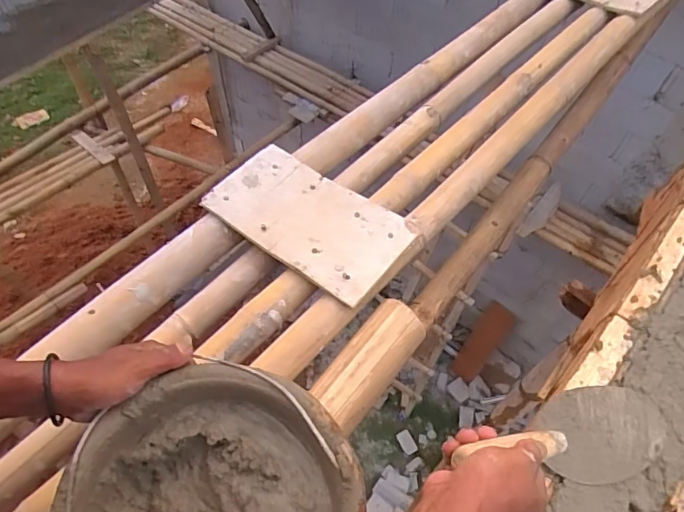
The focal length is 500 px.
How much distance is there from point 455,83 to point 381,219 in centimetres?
44.3

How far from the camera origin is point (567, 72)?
3.363ft

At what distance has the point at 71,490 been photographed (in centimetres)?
39.4

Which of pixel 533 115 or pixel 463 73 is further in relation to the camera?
pixel 463 73

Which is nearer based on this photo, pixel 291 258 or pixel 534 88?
pixel 291 258

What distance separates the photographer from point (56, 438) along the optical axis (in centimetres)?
58.9

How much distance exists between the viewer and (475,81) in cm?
104.9

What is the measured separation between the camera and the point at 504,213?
3.352 ft

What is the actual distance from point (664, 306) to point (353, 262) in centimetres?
39.9

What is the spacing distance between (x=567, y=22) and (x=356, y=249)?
862mm

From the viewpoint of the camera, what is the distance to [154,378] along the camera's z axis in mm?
442

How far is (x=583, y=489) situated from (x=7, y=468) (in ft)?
2.075

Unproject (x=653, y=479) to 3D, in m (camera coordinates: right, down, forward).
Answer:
(0.324, 0.233, 0.518)

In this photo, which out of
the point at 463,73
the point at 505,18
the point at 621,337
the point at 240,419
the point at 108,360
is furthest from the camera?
the point at 505,18

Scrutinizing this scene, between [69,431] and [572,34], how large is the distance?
1.230m

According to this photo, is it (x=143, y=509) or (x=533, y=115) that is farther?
(x=533, y=115)

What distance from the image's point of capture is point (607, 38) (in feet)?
3.594

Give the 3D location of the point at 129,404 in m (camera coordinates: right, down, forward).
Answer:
(-0.188, 0.131, 0.431)

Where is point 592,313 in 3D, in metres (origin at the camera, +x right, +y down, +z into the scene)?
(0.490, 0.113, 0.979)

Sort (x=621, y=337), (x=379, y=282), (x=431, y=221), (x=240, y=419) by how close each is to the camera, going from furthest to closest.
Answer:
(x=431, y=221), (x=379, y=282), (x=621, y=337), (x=240, y=419)

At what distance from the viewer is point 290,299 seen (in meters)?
0.712

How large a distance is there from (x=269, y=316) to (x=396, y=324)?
0.578 ft

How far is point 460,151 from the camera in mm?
911
